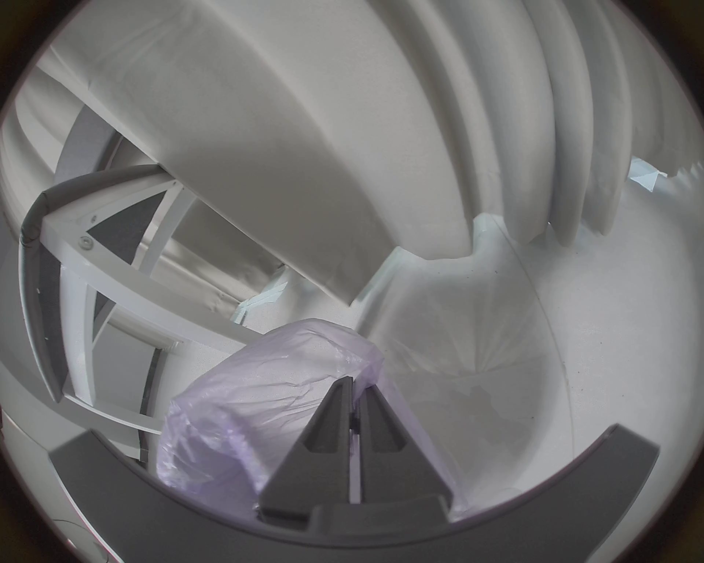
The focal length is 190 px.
Operator: Let me know whether the surface at (x=187, y=291) is farther from the camera than 30 centimeters. True or false?
Robot: True
Operator: Let me know whether the surface at (x=379, y=237) is farther from the camera than 50 centimeters. True or false?
Robot: False
Operator: Let me know whether the surface at (x=308, y=137) is farther from the camera than 30 centimeters. True or false?
Robot: False
